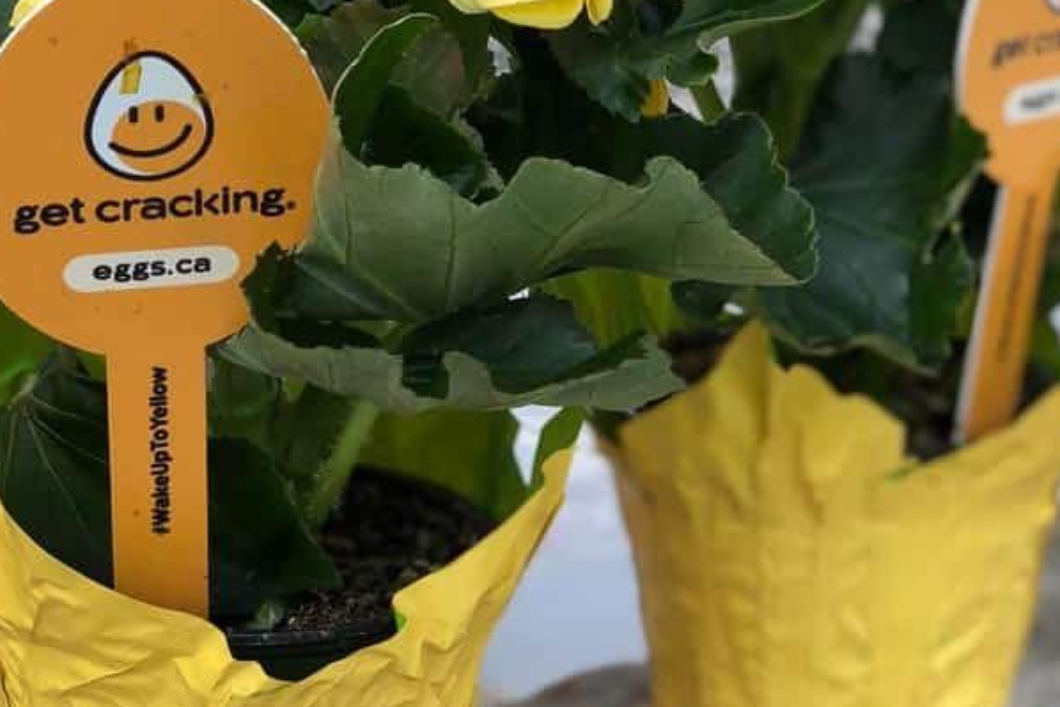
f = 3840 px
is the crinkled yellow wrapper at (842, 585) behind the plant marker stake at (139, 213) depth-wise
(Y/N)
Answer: Y
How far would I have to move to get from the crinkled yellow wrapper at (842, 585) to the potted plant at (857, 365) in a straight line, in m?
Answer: 0.053
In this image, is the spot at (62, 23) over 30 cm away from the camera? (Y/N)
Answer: Y
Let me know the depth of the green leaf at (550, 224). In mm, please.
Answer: 751
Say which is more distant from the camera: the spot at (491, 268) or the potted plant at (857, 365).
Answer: potted plant at (857, 365)
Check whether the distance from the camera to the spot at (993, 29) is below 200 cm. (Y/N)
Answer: Y
